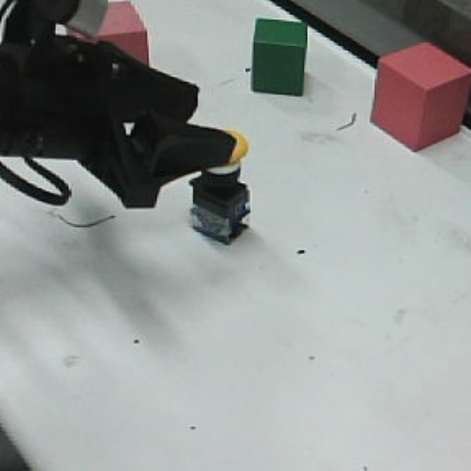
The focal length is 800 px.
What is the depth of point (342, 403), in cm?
51.2
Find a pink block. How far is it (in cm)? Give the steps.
Pixel: (421, 82)
Edges: (408, 146), (432, 44)
Apparent size = √((432 - 408)² + (146 - 44)²) = 105 px
True size ≈ 9.1 cm
Distance from the camera = focal length · true size / apparent size = 800 · 9.1 / 105 = 69.3 cm
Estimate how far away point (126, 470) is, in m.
0.47
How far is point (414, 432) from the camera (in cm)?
50.2
